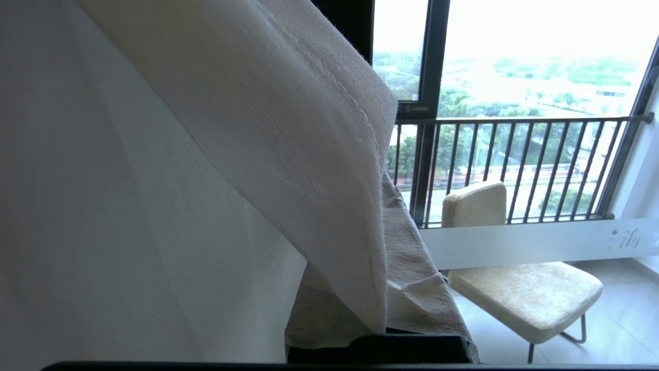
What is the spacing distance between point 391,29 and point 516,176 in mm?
1215

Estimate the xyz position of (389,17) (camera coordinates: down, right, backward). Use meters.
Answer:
(-0.940, 0.295, -1.742)

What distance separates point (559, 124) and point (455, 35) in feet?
2.854

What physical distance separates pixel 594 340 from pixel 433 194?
114.8cm

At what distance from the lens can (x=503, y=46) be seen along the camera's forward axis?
1.846 metres

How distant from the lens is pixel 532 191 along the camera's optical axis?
7.208ft

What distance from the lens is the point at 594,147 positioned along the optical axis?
209.4 centimetres

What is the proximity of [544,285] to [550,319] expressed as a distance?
0.781ft

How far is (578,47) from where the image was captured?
1.834m

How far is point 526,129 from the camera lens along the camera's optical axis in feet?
6.694

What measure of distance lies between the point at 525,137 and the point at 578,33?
1.969 ft

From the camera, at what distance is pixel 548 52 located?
185.9 cm

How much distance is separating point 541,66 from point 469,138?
55.7 cm

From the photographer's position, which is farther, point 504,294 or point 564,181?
point 564,181

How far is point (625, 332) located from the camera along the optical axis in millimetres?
1882

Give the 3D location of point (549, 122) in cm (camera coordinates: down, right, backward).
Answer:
(-45.4, 131.4, -202.8)

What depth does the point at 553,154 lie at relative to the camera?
6.925 feet

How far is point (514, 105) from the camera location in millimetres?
2006

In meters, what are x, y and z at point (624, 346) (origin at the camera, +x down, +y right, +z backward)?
(0.786, 1.551, -1.803)
